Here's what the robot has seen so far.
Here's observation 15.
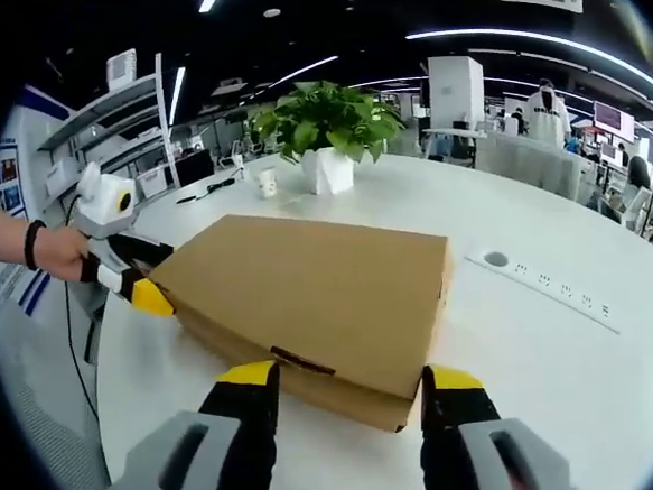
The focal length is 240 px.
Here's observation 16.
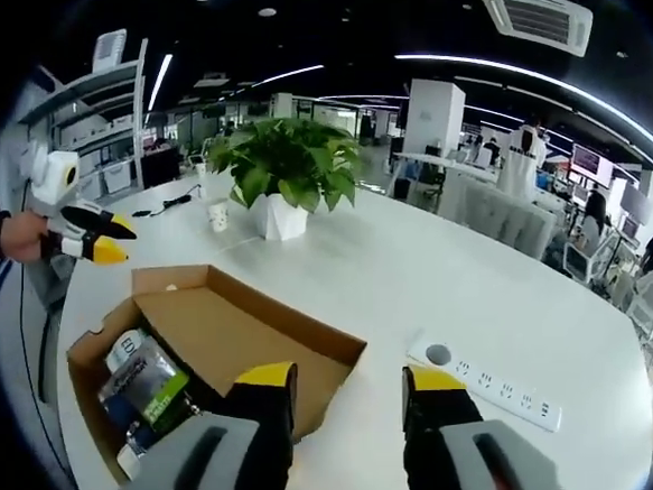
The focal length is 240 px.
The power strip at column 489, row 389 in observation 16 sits 8.9 in from the camera.
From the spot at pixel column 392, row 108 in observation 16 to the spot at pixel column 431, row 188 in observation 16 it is 114.2 in.
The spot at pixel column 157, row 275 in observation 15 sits 8.4 in from the camera.
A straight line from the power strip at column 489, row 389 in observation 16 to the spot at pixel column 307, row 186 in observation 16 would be 19.3 in long.
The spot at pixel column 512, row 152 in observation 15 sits 26.7 in from the camera.
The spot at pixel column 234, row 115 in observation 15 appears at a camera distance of 220.0 in.
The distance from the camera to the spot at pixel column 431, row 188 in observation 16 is 154.0 in.
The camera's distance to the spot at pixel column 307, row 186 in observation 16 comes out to 19.0 in.
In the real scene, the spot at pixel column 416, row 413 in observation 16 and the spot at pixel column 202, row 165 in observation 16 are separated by 62.8 in, point to point.
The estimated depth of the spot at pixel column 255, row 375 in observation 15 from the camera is 3.5 in.
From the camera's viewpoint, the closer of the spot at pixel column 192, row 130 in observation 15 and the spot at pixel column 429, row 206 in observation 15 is the spot at pixel column 429, row 206 in observation 15.
